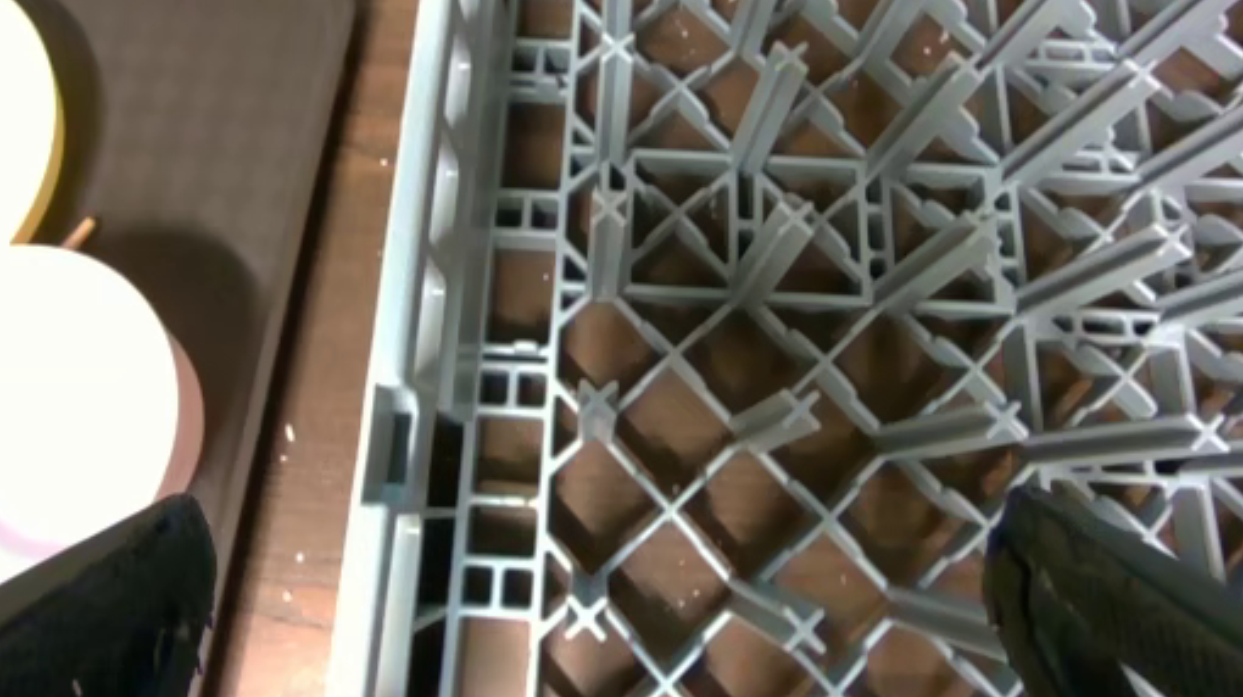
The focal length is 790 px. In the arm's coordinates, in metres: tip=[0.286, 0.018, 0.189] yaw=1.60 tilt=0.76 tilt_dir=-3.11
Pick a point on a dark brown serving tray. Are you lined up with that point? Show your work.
Dark brown serving tray: pixel (191, 8)
Where the gripper would land if lowered straight down: (592, 551)
Offset right in the image ≈ -0.179 m
Offset up in the image ≈ 0.224 m
Image right, in the arm's axes = (cos(yaw), sin(yaw)) = (cos(1.60), sin(1.60)) = (-0.029, 1.000)
Image up, in the arm's axes = (-sin(yaw), cos(yaw)) = (-1.000, -0.029)
Move = offset right × image right + offset up × image up = -0.179 × (-0.029, 1.000) + 0.224 × (-1.000, -0.029) = (-0.219, -0.185) m
New position = tip + move = (0.286, 0.018) + (-0.219, -0.185) = (0.067, -0.167) m
Length of the move = √((-0.219)² + (-0.185)²) = 0.287 m
Lined up (within 0.02 m)? 0.287 ≥ 0.02, so no
